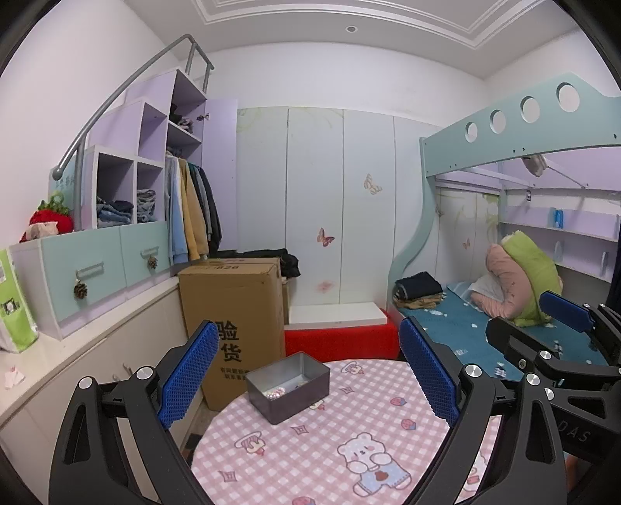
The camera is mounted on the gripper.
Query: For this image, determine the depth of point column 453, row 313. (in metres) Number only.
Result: 1.362
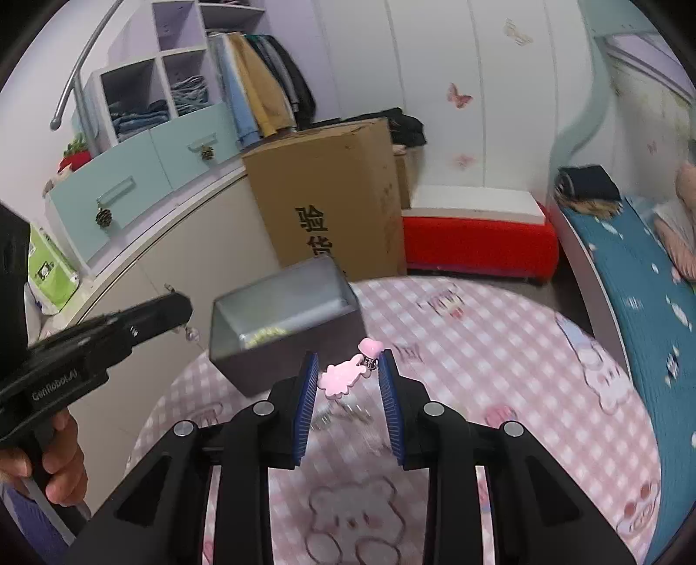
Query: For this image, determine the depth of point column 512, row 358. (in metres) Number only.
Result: 0.221
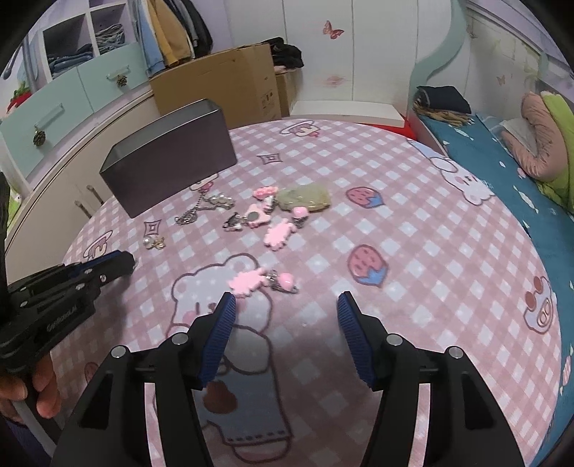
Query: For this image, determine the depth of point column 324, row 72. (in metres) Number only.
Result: 1.078
